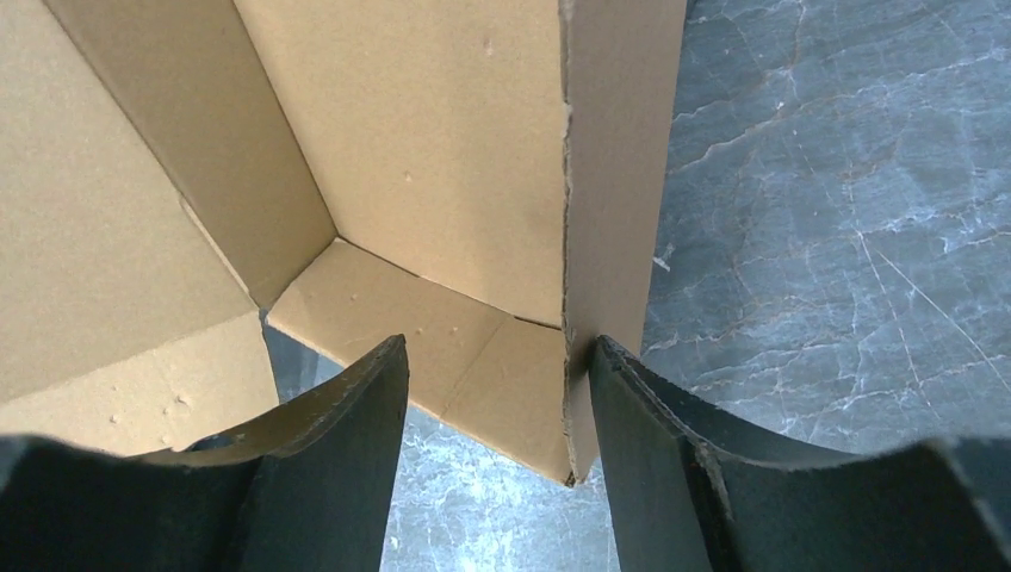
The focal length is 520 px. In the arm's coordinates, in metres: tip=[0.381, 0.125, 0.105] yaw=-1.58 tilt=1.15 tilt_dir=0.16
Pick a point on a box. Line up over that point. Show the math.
Box: at (409, 149)
Spot straight below the gripper: (560, 364)
Error right in the picture ≈ -0.043 m
Error up in the picture ≈ 0.080 m
Picture right, in the arm's axes = (cos(yaw), sin(yaw)) = (cos(-1.58), sin(-1.58)) = (-0.009, -1.000)
Picture up, in the arm's axes = (-sin(yaw), cos(yaw)) = (1.000, -0.009)
Move = error right * picture right + error up * picture up = -0.043 * (-0.009, -1.000) + 0.080 * (1.000, -0.009) = (0.080, 0.042) m
Target = tip + move = (0.381, 0.125) + (0.080, 0.042) = (0.461, 0.167) m
Distance to move = sqrt(0.080^2 + 0.042^2) = 0.090 m
Lined up before the move (within 0.02 m)? 0.090 >= 0.02, so no
